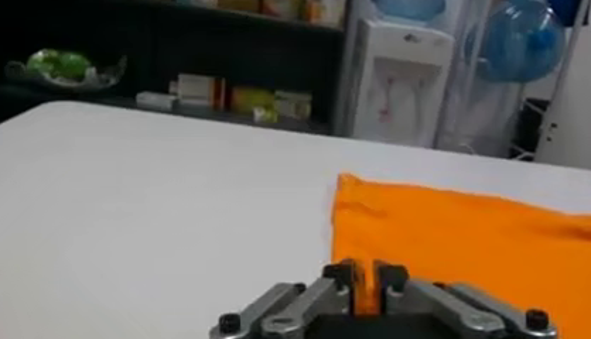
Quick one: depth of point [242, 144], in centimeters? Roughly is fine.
Roughly 55 cm.
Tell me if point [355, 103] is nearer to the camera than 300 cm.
Yes.
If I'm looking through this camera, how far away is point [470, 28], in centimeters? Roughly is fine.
Depth: 168 cm.
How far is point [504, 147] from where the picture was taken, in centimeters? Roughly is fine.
About 201 cm.
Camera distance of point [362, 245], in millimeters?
372 mm, roughly.
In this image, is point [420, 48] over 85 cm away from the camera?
Yes.
